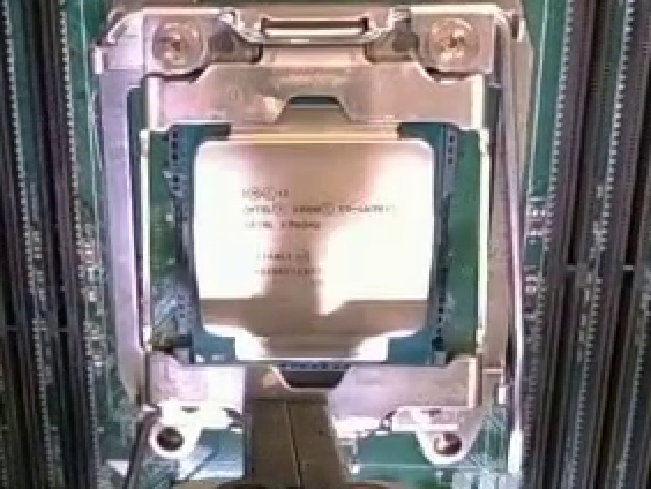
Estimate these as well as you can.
* **depth of the surface at column 379, row 185 (inches):** 6.3
* **depth of the surface at column 317, row 478 (inches):** 4.9
* **depth of the surface at column 86, row 121 (inches):** 6.3
* **depth of the surface at column 550, row 153 (inches):** 6.5
* **depth of the surface at column 635, row 185 (inches):** 6.6
* **depth of the surface at column 245, row 243 (inches):** 6.4
